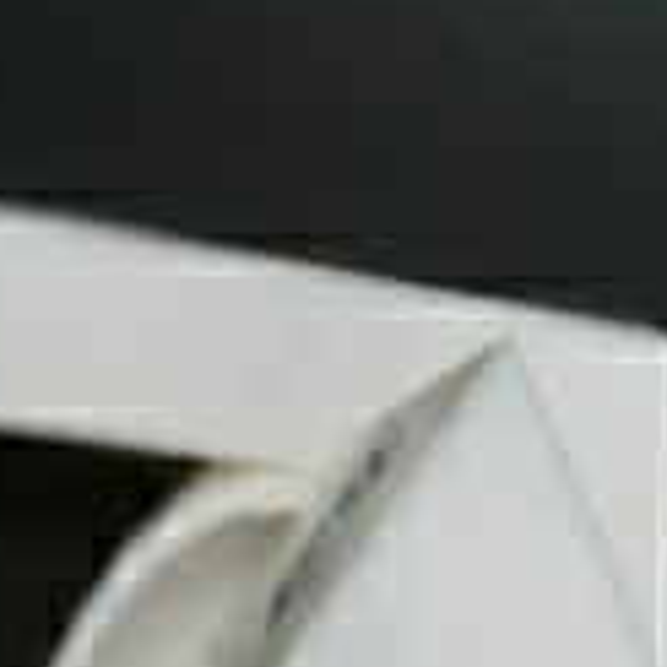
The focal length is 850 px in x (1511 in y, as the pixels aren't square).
what is distance of the point at column 474, row 295 to the camera
183 millimeters.
How long would a straight line from the point at column 2, row 376 to the point at column 474, row 295 be?
91 millimeters.
How far into the scene is the point at column 328, row 138, counting from the camera?
182 millimeters.
Let me know the depth of the point at column 170, row 13.
181 millimeters.
What depth does the camera see the point at column 2, row 376 at?
153 millimeters.
Checking: how far is the point at column 127, row 577 from my camera right now?
158 millimeters.
